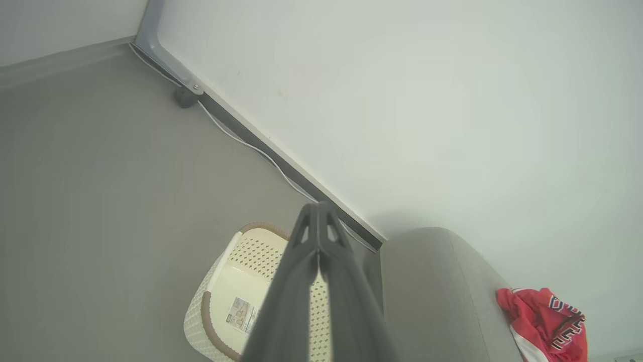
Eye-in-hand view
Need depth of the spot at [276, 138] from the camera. 32.1 inches
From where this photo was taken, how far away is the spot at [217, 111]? 30.4 inches
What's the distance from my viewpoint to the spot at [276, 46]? 25.1 inches
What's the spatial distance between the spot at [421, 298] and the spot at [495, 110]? 20.9 inches
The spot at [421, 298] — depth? 24.3 inches
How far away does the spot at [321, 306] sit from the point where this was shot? 20.9 inches
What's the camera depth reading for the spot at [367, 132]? 29.5 inches
